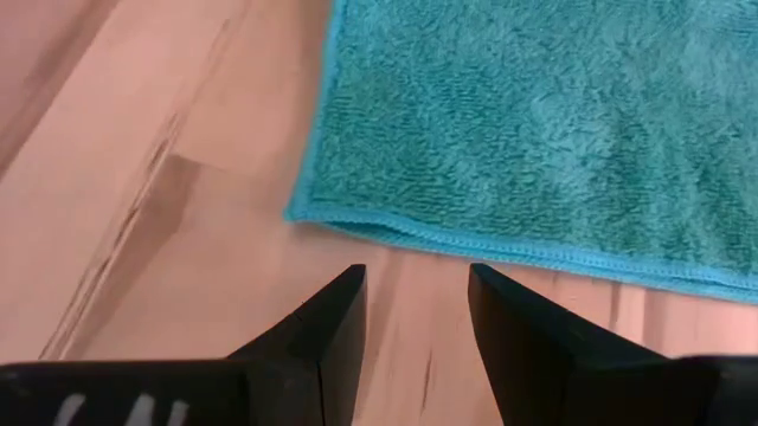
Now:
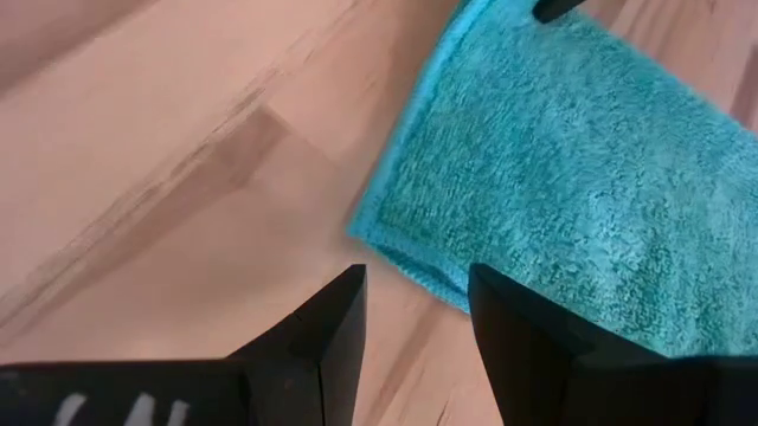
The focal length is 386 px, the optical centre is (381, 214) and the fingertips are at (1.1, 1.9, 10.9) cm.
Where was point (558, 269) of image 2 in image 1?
[515, 184]
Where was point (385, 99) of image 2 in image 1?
[294, 95]
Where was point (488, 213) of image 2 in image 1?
[424, 158]
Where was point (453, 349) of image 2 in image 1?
[422, 295]
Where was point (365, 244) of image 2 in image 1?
[306, 224]
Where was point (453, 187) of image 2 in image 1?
[381, 146]
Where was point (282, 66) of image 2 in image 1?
[177, 113]
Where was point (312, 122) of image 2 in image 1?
[220, 150]
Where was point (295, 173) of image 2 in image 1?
[220, 199]
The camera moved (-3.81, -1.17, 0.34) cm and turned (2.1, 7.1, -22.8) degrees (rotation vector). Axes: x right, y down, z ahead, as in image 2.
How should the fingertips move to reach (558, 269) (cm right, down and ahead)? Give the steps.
Same point in image 1: (515, 184)
Lens distortion: small
With the camera's turn undone = (515, 184) rotated by (-2.1, -7.1, 22.8) degrees = (463, 242)
Parallax in x = 463 - 558 = -95 px
Pixels from centre = 463 - 381 = 82 px
Depth = (focal length * move right - pixels from centre * move ahead) / parallax = (386 * (-3.81) - 82 * 0.34) / (-95) = (-1470.66 - 27.88) / (-95) = -1498.54 / (-95) = 15.8 cm
Right of the camera = (x - centre x) * depth / focal length = (558 - 381) * 15.8 / 386 = 7.2 cm
Down from the camera = (y - centre y) * depth / focal length = (269 - 214) * 15.8 / 386 = 2.3 cm
From the fingertips = (right, down, depth) - fingertips = (7.2, 2.3, 15.8) - (1.1, 1.9, 10.9) = (6.1, 0.4, 4.9) cm
Between the fingers? no
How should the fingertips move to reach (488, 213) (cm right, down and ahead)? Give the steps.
Same point in image 1: (424, 158)
Lens distortion: small
With the camera's turn undone = (424, 158) rotated by (-2.1, -7.1, 22.8) degrees = (392, 184)
Parallax in x = 392 - 488 = -96 px
Pixels from centre = 392 - 381 = 11 px
Depth = (focal length * move right - pixels from centre * move ahead) / parallax = (386 * (-3.81) - 11 * 0.34) / (-96) = (-1470.66 - 3.74) / (-96) = -1474.4 / (-96) = 15.4 cm
Right of the camera = (x - centre x) * depth / focal length = (488 - 381) * 15.4 / 386 = 4.3 cm
Down from the camera = (y - centre y) * depth / focal length = (213 - 214) * 15.4 / 386 = 0.0 cm
From the fingertips = (right, down, depth) - fingertips = (4.3, 0.0, 15.4) - (1.1, 1.9, 10.9) = (3.2, -1.9, 4.5) cm
Between the fingers? no
